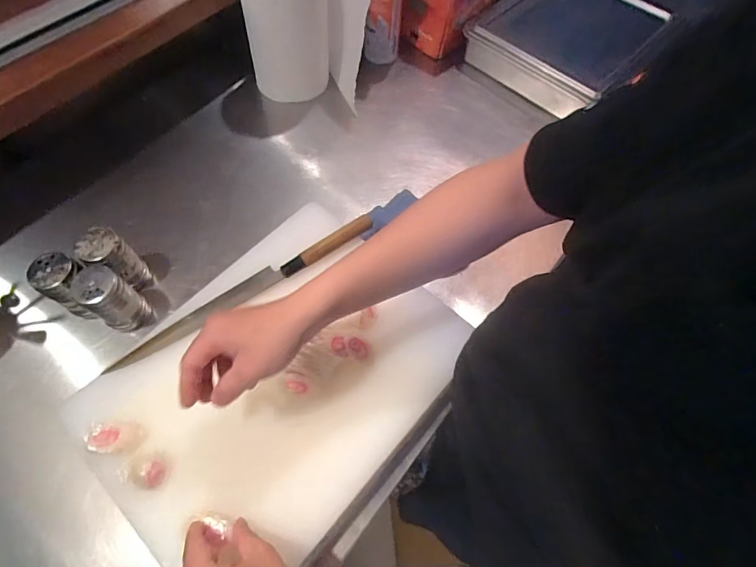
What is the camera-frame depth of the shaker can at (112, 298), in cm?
50.7
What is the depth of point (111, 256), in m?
0.515
